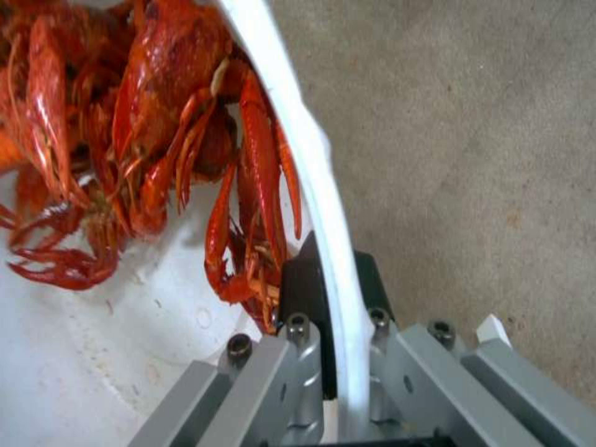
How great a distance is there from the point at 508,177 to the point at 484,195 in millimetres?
51

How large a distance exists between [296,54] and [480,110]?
14.91 inches

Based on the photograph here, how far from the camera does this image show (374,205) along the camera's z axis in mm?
662

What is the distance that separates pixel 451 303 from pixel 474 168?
22.4 centimetres

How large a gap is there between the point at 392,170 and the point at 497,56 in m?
0.249

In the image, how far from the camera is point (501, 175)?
61.0 cm

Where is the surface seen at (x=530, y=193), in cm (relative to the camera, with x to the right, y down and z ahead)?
(46.6, -4.7, 60.7)

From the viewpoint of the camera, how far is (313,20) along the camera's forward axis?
62.6 cm

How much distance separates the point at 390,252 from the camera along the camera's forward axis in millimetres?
672

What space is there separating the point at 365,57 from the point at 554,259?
1.628ft

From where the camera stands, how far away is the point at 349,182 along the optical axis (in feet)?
2.181

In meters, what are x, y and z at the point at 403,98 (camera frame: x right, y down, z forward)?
(0.215, -0.193, 0.619)

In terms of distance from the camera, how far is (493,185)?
2.020 ft

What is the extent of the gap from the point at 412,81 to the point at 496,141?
18.9 cm

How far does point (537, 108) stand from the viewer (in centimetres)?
58.1

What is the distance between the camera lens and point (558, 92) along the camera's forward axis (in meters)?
0.571

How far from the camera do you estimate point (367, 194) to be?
26.00 inches

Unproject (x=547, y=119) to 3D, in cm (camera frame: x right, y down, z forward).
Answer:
(48.0, -15.2, 58.1)
